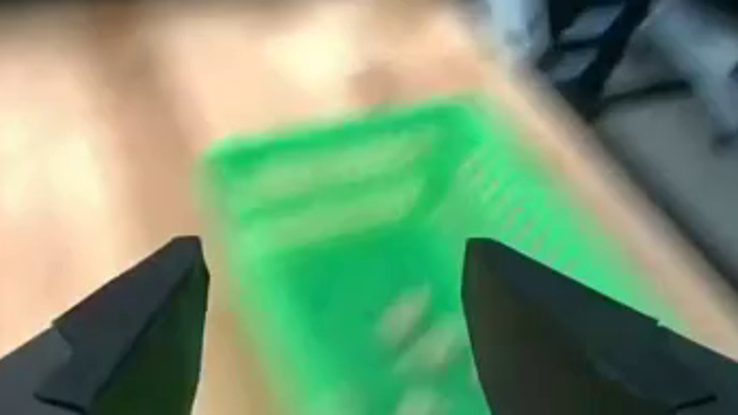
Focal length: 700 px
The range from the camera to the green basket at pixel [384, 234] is 0.293 m.
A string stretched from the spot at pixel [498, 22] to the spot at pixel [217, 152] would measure 0.233 m.
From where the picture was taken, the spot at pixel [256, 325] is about 0.256 m away.
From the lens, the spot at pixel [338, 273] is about 0.279 m away.
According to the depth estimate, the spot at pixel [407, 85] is 0.366 m from the camera.
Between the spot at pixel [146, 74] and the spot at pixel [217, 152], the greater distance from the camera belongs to the spot at pixel [146, 74].
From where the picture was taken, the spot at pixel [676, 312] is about 0.306 m away.
